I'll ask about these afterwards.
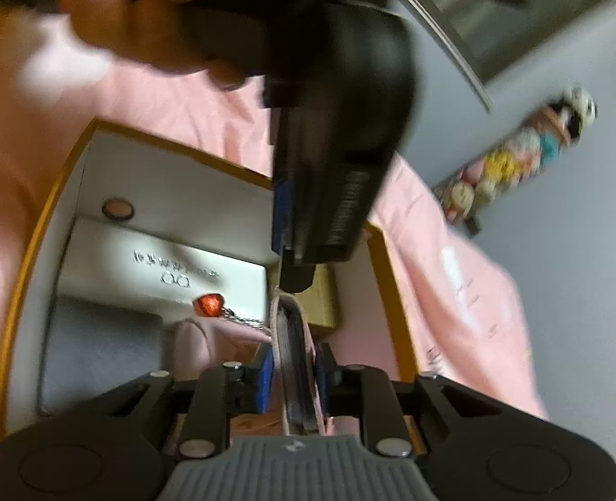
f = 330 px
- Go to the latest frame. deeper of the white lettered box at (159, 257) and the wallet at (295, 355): white lettered box
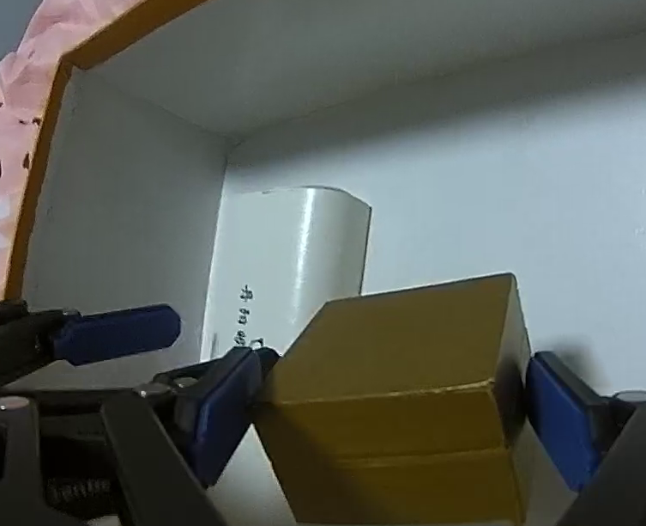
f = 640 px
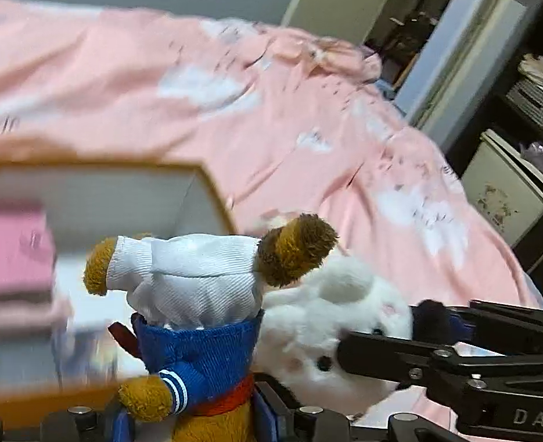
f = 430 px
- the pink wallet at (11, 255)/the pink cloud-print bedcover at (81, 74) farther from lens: pink cloud-print bedcover
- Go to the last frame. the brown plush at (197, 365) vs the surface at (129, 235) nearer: brown plush at (197, 365)
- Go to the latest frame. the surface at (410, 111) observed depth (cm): 338.4
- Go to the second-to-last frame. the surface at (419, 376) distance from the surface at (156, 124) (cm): 25.4
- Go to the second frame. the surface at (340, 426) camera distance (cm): 12.5
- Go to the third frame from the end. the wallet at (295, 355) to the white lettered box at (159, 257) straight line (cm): 14.6
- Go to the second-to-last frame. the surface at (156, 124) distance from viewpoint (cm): 33.1
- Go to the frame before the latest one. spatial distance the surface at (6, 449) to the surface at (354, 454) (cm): 7.2
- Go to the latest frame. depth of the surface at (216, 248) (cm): 12.5
